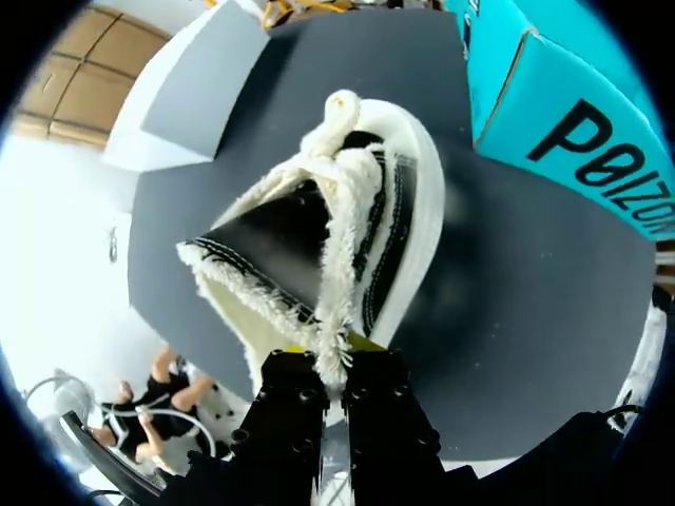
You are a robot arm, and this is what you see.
Prompt: the depth at the spot at (493, 190)?
Response: 6.8 in.

Prompt: Need to know if the spot at (436, 420) is further from the camera than the spot at (492, 94).
Response: Yes.

Prompt: What distance separates the spot at (436, 420) from the spot at (219, 322)?
Response: 12.1 in.

Prompt: distance from camera to the spot at (437, 305)?
Response: 7.4 in.

Prompt: Would you say the spot at (219, 322) or the spot at (176, 244) is farther from the camera?
Response: The spot at (176, 244).

Prompt: For this image, determine the depth of the spot at (336, 77).
Response: 9.0 in.

Prompt: How far do you reckon the spot at (493, 190) is from the spot at (336, 77)?
Response: 9.2 in.

